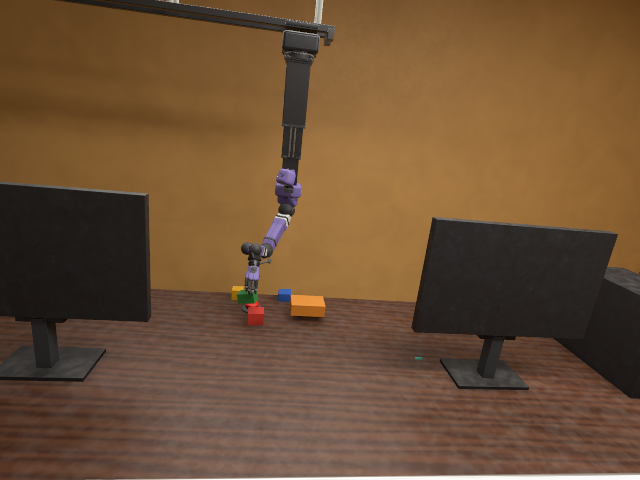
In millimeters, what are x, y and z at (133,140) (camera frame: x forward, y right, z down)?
(3571, -1750, -934)

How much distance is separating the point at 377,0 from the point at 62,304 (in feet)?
11.370

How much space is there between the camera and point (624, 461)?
57.49 inches

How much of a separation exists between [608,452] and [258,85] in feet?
11.508

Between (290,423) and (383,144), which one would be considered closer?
(290,423)

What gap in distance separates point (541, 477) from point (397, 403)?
1.698 meters

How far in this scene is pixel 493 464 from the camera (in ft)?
4.529

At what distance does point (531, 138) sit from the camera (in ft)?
13.038

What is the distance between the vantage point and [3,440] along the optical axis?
1.263 meters

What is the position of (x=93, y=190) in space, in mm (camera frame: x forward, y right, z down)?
(1413, -841, -184)

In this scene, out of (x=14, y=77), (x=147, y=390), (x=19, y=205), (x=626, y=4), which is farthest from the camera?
(x=626, y=4)

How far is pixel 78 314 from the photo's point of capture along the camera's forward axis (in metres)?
1.530

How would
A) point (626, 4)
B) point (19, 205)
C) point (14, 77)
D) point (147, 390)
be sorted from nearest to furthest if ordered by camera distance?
1. point (19, 205)
2. point (147, 390)
3. point (14, 77)
4. point (626, 4)

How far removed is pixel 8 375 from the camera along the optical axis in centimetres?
153.1

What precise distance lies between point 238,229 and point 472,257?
8.979 ft

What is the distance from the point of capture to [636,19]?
373.6 centimetres

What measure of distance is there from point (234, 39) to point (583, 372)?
11.798ft

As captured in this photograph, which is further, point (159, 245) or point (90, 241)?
point (159, 245)

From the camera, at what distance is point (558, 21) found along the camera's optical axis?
3.664 meters

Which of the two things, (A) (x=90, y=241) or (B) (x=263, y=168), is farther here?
(B) (x=263, y=168)

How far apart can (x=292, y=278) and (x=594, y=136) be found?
355.7 centimetres

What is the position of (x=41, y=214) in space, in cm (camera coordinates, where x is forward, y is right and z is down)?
(140.3, -102.7, -9.4)

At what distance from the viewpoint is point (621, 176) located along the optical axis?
4.209 meters
